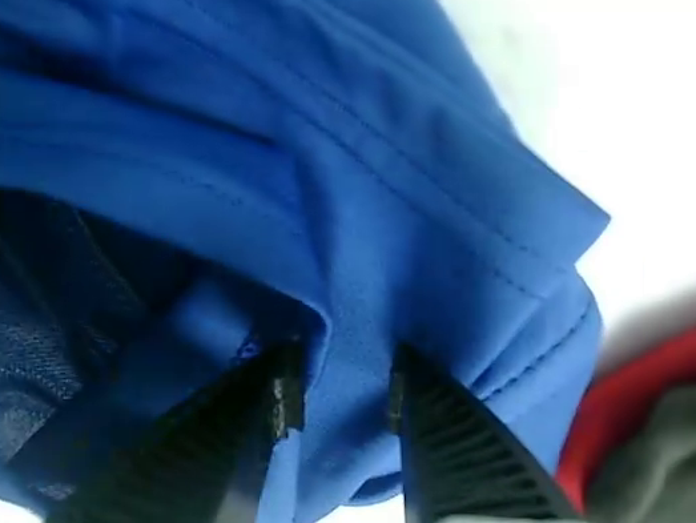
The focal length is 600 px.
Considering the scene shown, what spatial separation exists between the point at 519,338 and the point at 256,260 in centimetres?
5.7

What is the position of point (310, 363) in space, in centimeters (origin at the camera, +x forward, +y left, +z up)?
(13.2, 0.8, -2.2)

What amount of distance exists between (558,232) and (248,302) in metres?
0.066

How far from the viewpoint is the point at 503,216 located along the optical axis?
0.118 meters

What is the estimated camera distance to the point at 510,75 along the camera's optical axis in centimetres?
12.1

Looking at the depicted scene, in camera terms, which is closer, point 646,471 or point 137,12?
point 137,12

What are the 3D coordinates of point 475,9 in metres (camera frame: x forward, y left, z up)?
(0.116, -0.024, 0.047)

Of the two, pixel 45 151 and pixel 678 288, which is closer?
pixel 45 151

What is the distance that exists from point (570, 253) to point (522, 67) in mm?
37

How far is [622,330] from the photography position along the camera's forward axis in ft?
0.485

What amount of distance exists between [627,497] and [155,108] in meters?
0.134

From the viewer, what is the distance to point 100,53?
0.117 metres

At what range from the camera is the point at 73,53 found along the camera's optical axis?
117 mm

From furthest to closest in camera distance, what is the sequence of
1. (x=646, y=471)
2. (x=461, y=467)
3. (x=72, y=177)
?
1. (x=646, y=471)
2. (x=72, y=177)
3. (x=461, y=467)

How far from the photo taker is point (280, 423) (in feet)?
0.403

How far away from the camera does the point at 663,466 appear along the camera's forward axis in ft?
0.444

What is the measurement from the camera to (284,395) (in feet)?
0.396

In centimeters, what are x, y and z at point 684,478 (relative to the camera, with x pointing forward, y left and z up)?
(13.3, -7.2, -4.7)

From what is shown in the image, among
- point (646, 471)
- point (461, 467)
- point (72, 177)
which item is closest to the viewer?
point (461, 467)

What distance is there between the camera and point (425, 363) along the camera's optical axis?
0.123 metres

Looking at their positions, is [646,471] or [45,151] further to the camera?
[646,471]

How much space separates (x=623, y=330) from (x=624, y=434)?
0.082 feet
